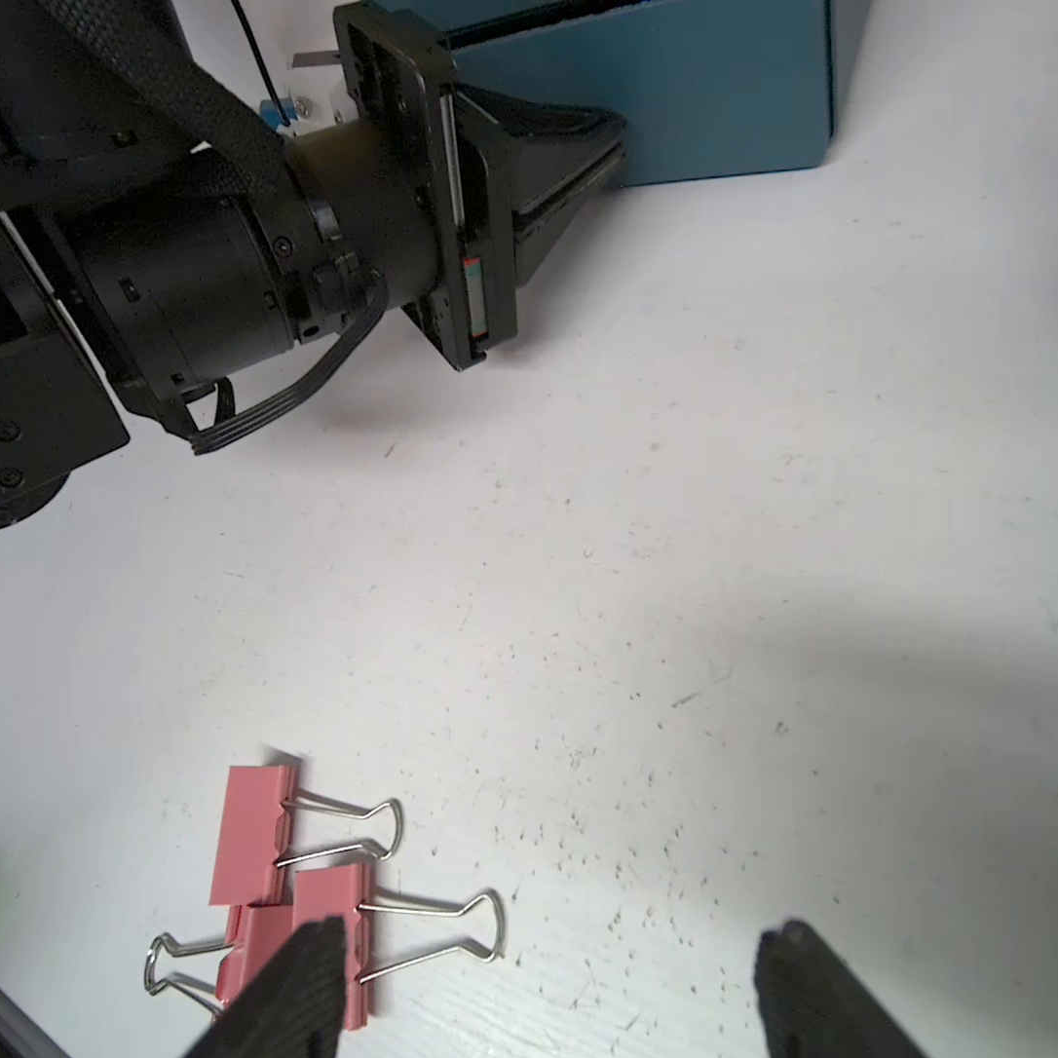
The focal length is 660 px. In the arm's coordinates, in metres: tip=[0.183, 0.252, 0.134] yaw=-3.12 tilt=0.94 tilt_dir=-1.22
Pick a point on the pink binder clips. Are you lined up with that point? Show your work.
Pink binder clips: at (254, 851)
Where the gripper would land, going straight down: (715, 915)
Error right in the image: about -0.183 m
Error up in the image: about 0.017 m
Image right, in the arm's axes = (cos(yaw), sin(yaw)) = (cos(-3.12), sin(-3.12)) = (-1.000, -0.022)
Image up, in the arm's axes = (-sin(yaw), cos(yaw)) = (0.022, -1.000)
Move = error right * image right + error up * image up = -0.183 * (-1.000, -0.022) + 0.017 * (0.022, -1.000) = (0.183, -0.013) m
Goal = tip + move = (0.183, 0.252) + (0.183, -0.013) = (0.366, 0.239) m
Length of the move = sqrt(0.183^2 + (-0.013)^2) = 0.183 m
Lined up (within 0.02 m)? 0.183 >= 0.02, so no
